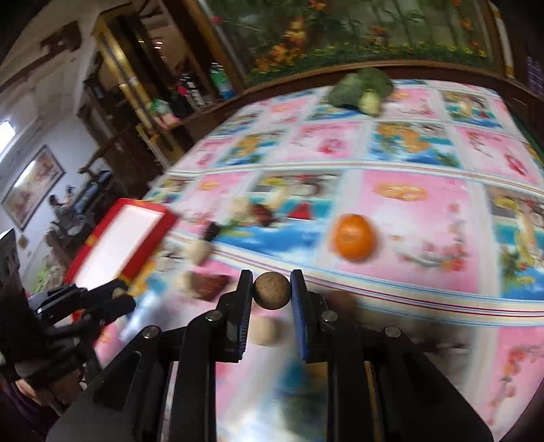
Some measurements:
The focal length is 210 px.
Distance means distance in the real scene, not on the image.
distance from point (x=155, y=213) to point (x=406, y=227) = 38.3cm
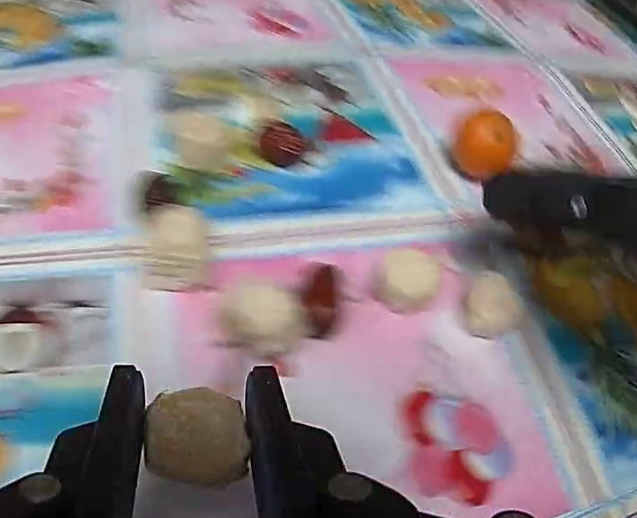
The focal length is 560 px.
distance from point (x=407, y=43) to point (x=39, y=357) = 30.8cm
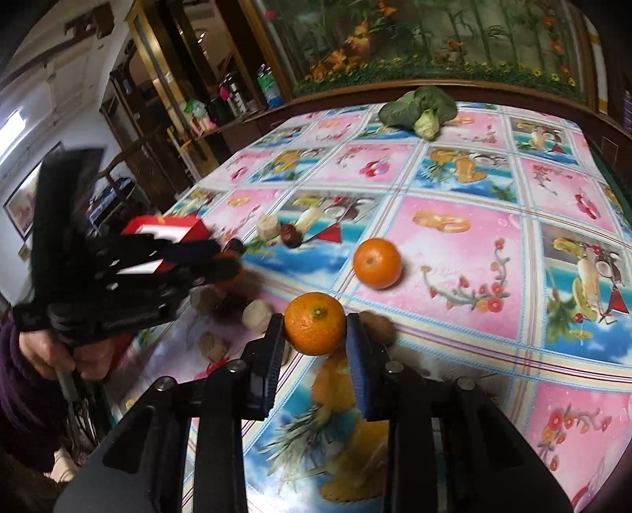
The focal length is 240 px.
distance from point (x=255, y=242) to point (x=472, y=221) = 22.3cm
